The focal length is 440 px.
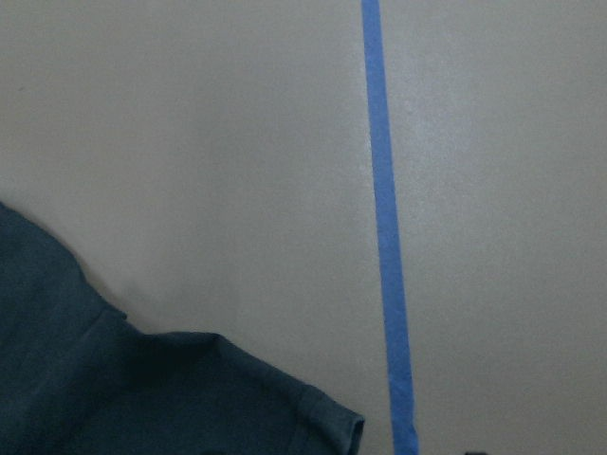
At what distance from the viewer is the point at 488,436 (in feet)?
0.573

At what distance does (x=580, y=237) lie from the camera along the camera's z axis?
0.651ft

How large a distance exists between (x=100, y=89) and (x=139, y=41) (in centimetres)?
4.0

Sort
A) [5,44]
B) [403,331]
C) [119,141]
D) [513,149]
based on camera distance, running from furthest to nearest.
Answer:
1. [5,44]
2. [119,141]
3. [513,149]
4. [403,331]

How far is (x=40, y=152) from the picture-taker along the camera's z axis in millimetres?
251

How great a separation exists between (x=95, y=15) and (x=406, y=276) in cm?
25.7

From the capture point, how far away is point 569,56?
0.233 m

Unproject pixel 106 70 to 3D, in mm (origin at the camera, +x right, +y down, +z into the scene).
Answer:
(-121, -95, 267)

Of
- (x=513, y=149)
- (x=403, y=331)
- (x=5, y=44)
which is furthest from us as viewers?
(x=5, y=44)

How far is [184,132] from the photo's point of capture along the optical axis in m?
0.245

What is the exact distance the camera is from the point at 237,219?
222mm

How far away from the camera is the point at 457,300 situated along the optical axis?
19.5 centimetres

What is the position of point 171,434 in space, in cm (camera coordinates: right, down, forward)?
(-5.7, 8.8, 18.6)

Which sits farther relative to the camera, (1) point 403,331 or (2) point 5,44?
(2) point 5,44

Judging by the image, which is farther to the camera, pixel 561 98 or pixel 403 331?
pixel 561 98

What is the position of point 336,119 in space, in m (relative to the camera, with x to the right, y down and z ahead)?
(0.017, -0.057, 0.236)

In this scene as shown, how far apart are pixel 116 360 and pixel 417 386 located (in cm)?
13.3

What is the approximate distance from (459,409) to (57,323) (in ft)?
0.608

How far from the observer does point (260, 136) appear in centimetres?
23.8

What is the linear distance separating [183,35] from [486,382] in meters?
0.252

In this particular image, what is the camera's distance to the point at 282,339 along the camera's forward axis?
0.198 meters

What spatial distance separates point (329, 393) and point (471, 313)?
0.071m
